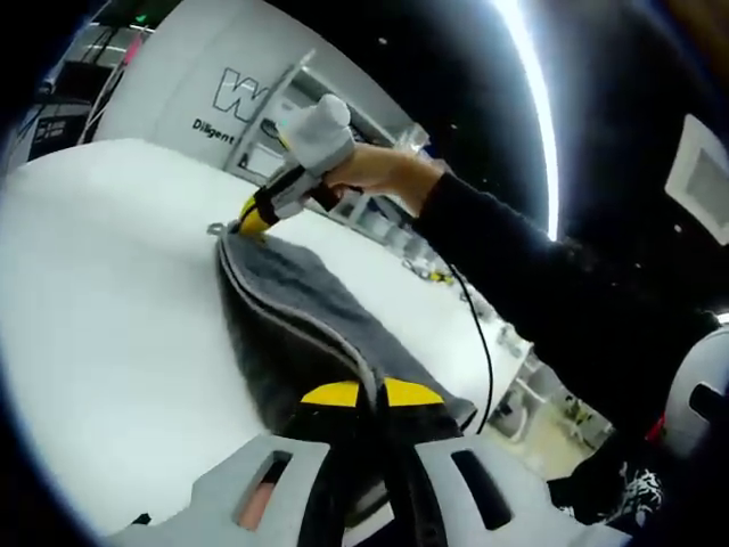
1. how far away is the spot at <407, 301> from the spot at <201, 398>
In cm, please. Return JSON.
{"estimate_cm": 53.1}
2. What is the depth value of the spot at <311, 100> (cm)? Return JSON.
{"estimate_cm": 231.5}
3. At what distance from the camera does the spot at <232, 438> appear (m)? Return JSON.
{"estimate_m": 0.091}
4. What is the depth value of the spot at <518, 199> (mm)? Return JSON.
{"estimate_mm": 4024}
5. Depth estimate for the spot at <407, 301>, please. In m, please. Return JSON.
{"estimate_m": 0.596}
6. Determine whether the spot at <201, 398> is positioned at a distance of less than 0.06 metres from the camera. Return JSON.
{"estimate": false}
